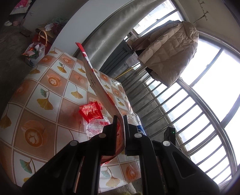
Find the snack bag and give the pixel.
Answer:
(97, 83)

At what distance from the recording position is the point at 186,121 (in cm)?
81.9

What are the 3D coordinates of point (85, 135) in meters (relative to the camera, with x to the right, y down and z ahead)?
(-0.101, 0.115, 0.235)

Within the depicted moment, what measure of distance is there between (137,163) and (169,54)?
1.085 m

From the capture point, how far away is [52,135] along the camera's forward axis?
15.5cm

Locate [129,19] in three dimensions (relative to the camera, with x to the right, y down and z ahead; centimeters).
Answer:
(9.1, -77.8, 71.3)

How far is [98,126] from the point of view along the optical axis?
0.301m

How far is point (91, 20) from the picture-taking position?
0.642m

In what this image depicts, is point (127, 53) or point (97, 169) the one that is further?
point (127, 53)

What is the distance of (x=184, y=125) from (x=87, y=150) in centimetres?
111.2

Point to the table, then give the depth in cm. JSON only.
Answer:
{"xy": [45, 75], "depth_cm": 23.4}

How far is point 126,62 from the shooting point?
1.494 metres

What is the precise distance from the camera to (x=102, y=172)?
178 mm

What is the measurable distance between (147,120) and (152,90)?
0.473m

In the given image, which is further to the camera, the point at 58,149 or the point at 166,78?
the point at 166,78

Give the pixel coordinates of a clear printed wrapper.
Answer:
(95, 126)

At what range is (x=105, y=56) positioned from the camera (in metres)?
0.927

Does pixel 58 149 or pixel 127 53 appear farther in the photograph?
pixel 127 53

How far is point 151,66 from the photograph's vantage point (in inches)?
38.09

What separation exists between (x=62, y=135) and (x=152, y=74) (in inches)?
46.06
